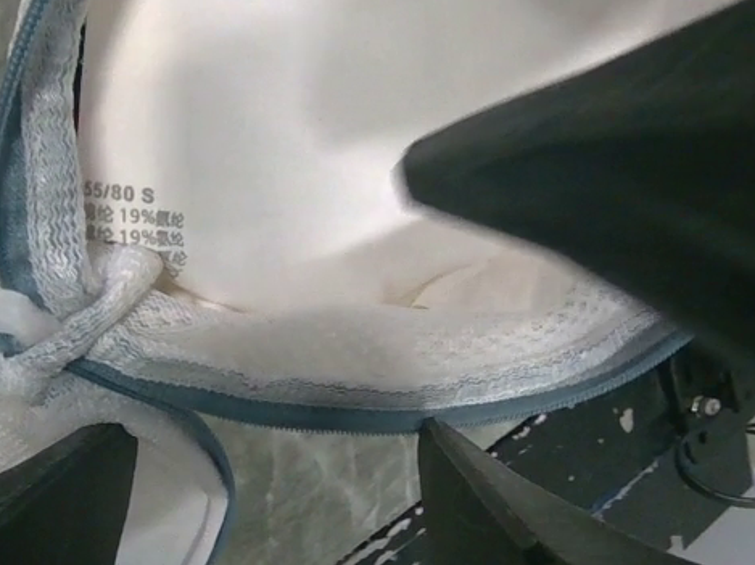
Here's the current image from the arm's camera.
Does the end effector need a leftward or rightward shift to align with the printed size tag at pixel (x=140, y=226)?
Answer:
left
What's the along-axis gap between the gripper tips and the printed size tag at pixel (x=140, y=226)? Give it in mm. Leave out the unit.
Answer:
15
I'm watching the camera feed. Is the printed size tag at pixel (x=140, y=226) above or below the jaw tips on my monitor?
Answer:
above
